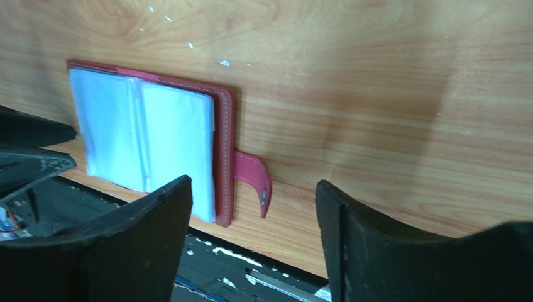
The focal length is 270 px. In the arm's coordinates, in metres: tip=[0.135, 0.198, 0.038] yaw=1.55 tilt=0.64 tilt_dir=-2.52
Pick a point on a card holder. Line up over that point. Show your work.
Card holder: pixel (237, 165)
Where the gripper would land: (272, 163)
Error right in the image ≈ -0.024 m
Error up in the image ≈ -0.004 m
Image right, in the arm's axes = (cos(yaw), sin(yaw)) = (cos(1.55), sin(1.55)) = (0.021, 1.000)
Image up, in the arm's axes = (-sin(yaw), cos(yaw)) = (-1.000, 0.021)
Move = error right × image right + error up × image up = -0.024 × (0.021, 1.000) + (-0.004) × (-1.000, 0.021) = (0.003, -0.024) m
Target = tip + move = (0.135, 0.198) + (0.003, -0.024) = (0.138, 0.174) m
Length of the move = √(0.003² + (-0.024)²) = 0.024 m
Lined up already (within 0.02 m)? 0.024 ≥ 0.02, so no
